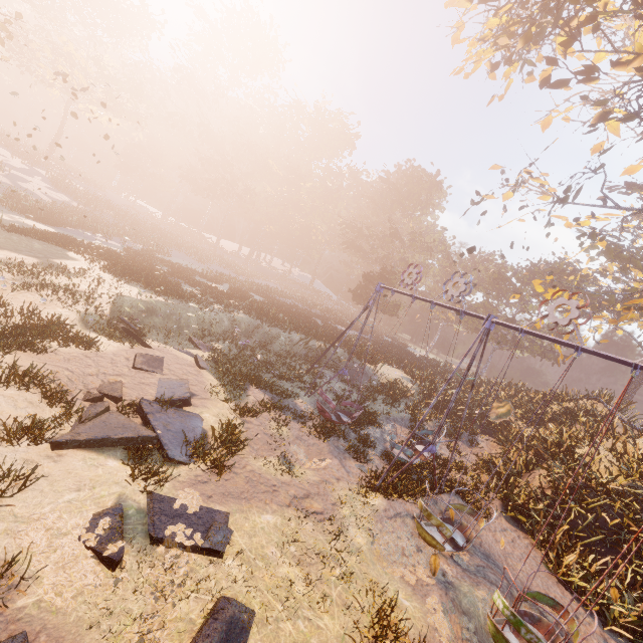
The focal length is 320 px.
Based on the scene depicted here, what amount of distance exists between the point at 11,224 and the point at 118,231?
20444mm

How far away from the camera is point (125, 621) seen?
435 cm

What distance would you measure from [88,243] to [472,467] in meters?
29.0

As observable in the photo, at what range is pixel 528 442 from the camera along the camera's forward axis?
1567 cm

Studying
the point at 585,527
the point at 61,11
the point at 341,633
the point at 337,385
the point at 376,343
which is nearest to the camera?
the point at 341,633

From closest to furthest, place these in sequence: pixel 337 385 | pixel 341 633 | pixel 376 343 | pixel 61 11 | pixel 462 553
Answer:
pixel 341 633
pixel 462 553
pixel 337 385
pixel 376 343
pixel 61 11

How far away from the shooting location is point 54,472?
20.1ft

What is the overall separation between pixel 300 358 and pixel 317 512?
13954 mm

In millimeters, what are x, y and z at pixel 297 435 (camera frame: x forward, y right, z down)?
(11594, -851, 4112)

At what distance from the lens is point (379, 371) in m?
22.5

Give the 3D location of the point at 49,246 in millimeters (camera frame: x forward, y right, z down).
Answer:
(19547, -16523, -4551)

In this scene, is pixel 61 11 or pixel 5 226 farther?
pixel 61 11

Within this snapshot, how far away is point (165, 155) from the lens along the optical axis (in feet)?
189

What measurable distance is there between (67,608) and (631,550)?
47.5ft

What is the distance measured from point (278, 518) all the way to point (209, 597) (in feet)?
7.45

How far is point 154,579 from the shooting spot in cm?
496

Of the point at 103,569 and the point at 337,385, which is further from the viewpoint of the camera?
the point at 337,385

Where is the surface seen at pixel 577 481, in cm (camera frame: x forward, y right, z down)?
(1150, 915, 573)

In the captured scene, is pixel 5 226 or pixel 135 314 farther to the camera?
pixel 5 226

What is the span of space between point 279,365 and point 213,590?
13.1 metres

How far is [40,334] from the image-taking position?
10.2m

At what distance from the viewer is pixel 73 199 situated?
39312 millimetres

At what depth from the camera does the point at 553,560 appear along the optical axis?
9.35 metres
